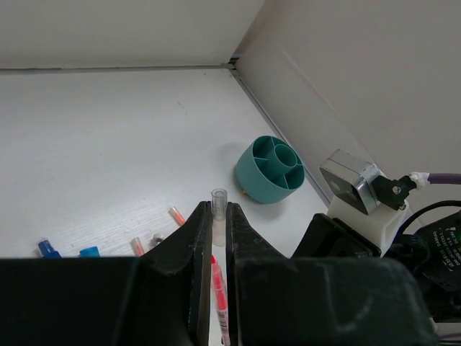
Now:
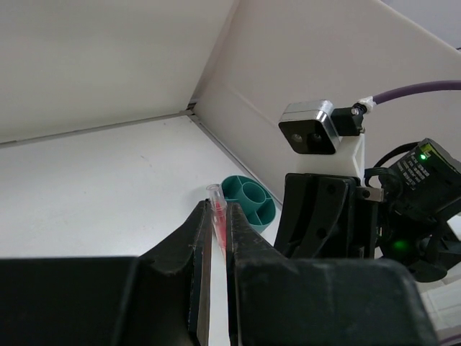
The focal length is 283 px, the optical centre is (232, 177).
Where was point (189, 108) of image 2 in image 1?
[230, 62]
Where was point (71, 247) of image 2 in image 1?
[103, 178]
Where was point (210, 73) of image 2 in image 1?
[259, 27]
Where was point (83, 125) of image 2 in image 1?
[126, 63]
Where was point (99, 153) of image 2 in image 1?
[137, 93]
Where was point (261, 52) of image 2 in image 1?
[318, 9]
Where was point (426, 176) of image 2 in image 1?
moved
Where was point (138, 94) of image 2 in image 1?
[183, 39]
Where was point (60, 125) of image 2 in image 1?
[103, 59]
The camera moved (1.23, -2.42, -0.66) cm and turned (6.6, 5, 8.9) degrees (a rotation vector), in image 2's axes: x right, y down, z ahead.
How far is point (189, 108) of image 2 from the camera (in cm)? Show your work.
In image 1: (230, 62)
Lens distortion: small
With the camera's turn undone = (230, 62) rotated by (-6.6, -5, -8.9) degrees = (191, 101)
Parallax in y = 101 − 108 = -7 px, too small to triangulate
Depth ≈ 101.9 cm
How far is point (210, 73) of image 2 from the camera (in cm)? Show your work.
In image 1: (259, 27)
Lens distortion: small
With the camera's turn undone = (259, 27) rotated by (-6.6, -5, -8.9) degrees = (214, 66)
Parallax in y = 66 − 73 = -7 px, too small to triangulate
Depth ≈ 94.2 cm
